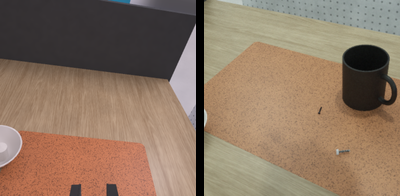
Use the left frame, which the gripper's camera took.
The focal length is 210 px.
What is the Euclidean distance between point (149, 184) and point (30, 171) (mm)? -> 244 millimeters
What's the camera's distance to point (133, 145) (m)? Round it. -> 0.51 meters
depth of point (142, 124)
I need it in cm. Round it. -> 57 centimeters
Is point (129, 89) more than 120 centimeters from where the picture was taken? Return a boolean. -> False
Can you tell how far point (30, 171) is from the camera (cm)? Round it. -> 41 centimeters
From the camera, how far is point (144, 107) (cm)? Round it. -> 63 centimeters
